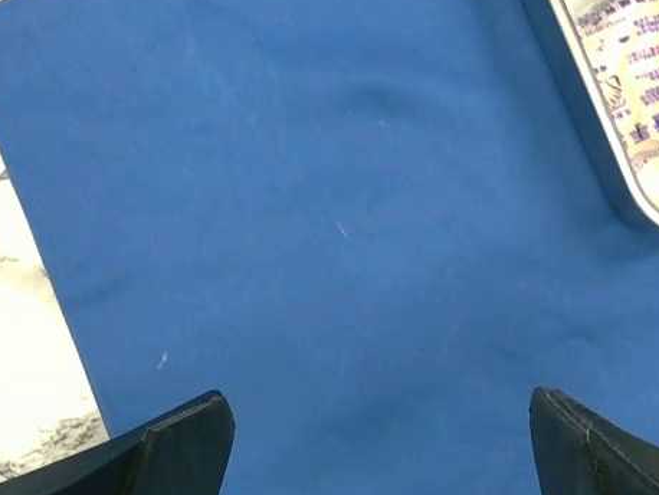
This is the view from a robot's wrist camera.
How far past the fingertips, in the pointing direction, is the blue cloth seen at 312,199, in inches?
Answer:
5.1 inches
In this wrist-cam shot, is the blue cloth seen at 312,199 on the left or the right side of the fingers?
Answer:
Left
